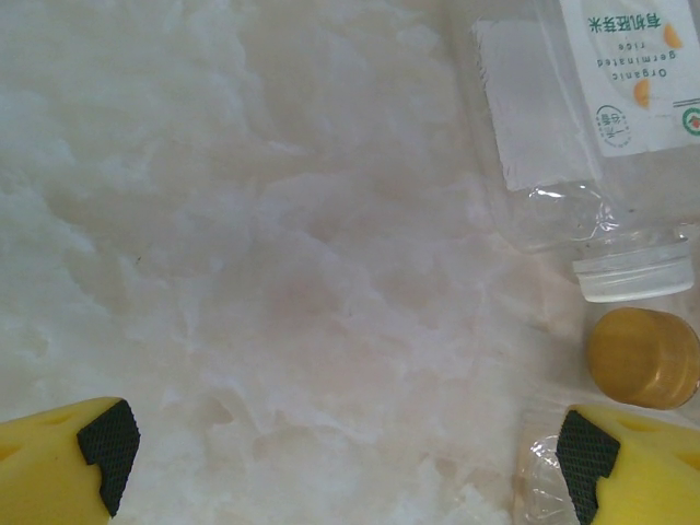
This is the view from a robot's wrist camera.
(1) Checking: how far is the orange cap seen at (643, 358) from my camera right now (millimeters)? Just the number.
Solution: 164
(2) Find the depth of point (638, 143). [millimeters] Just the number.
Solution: 156
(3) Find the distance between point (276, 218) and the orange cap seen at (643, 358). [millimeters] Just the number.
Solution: 153
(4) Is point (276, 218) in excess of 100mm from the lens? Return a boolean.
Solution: true
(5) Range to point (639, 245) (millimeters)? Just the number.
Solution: 165
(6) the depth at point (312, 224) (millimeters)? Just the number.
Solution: 177
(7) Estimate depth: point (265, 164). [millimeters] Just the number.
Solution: 175
